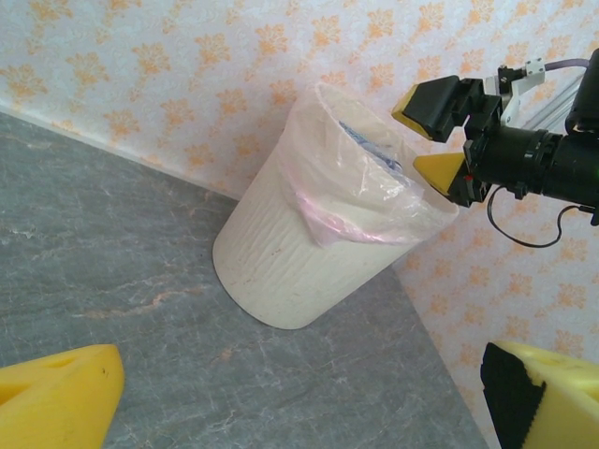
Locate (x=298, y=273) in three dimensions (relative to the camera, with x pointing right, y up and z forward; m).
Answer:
(0.004, -0.064, 0.489)

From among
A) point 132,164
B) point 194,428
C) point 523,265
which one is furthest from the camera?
point 523,265

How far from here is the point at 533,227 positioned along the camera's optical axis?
0.814 m

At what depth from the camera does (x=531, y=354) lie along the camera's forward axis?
0.080 meters

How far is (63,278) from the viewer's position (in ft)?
1.352

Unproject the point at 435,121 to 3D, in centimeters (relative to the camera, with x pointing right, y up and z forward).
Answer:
(12.9, 9.6, 33.6)

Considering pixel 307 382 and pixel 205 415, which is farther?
pixel 307 382

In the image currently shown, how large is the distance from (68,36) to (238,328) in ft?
1.571

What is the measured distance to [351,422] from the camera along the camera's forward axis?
52.9 centimetres

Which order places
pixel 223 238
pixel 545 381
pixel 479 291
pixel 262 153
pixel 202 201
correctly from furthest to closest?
pixel 479 291, pixel 262 153, pixel 202 201, pixel 223 238, pixel 545 381

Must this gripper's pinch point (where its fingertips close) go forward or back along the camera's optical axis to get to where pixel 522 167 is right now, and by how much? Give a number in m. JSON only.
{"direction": "forward", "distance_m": 0.239}

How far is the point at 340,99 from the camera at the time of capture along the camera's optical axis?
573mm

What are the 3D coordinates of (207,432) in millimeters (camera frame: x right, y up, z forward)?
(-95, -224, 395)

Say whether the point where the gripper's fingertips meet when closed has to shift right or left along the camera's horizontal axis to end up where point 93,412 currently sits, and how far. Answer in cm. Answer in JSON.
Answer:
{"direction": "left", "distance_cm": 4.7}

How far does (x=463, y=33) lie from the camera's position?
0.666m

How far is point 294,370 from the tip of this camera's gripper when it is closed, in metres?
0.470

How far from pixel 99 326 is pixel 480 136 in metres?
0.438

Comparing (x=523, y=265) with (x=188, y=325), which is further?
(x=523, y=265)

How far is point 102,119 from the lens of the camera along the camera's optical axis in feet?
1.995

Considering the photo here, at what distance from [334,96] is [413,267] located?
24.43 inches

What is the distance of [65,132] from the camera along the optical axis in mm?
582

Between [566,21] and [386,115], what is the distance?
378 millimetres

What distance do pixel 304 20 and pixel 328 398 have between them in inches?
22.97

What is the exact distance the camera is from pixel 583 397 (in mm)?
63

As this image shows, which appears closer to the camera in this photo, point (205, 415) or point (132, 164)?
point (205, 415)

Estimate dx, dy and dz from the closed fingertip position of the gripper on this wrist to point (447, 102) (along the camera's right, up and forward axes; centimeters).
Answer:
(14.0, 14.8, 24.5)

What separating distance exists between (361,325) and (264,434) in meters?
0.331
